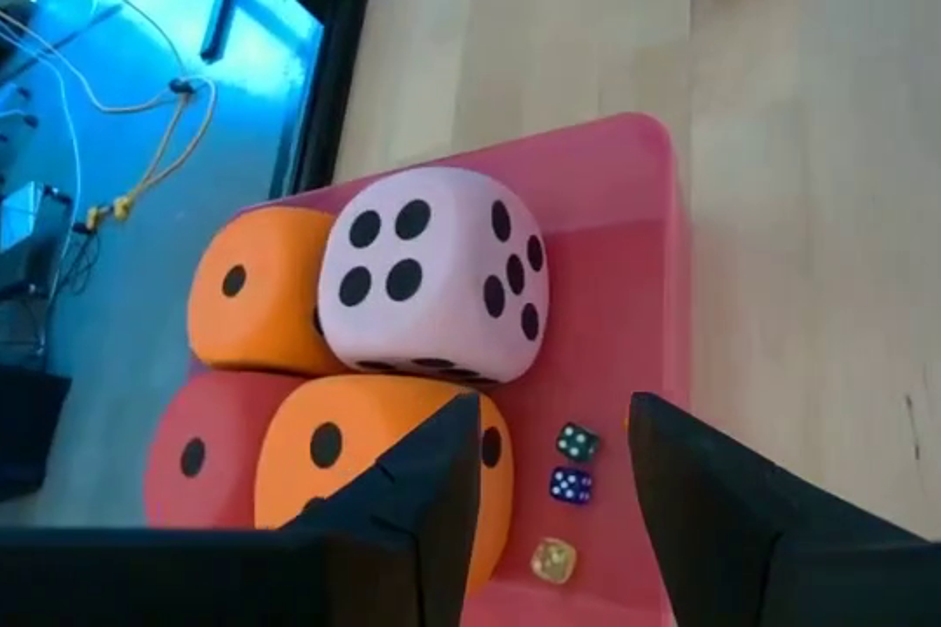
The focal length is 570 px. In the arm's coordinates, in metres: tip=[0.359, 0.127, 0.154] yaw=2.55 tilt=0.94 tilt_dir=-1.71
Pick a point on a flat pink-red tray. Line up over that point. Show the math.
Flat pink-red tray: pixel (633, 262)
Going straight down, the gripper lands at: (705, 507)
Offset right in the image ≈ -0.013 m
Offset up in the image ≈ 0.108 m
Image right, in the arm's axes = (cos(yaw), sin(yaw)) = (cos(2.55), sin(2.55)) = (-0.830, 0.558)
Image up, in the arm's axes = (-sin(yaw), cos(yaw)) = (-0.558, -0.830)
Move = offset right × image right + offset up × image up = -0.013 × (-0.830, 0.558) + 0.108 × (-0.558, -0.830) = (-0.049, -0.097) m
Goal = tip + move = (0.359, 0.127) + (-0.049, -0.097) = (0.310, 0.030) m
Distance to move = √((-0.049)² + (-0.097)²) = 0.109 m
Lined up before the move (within 0.02 m)? 0.109 ≥ 0.02, so no
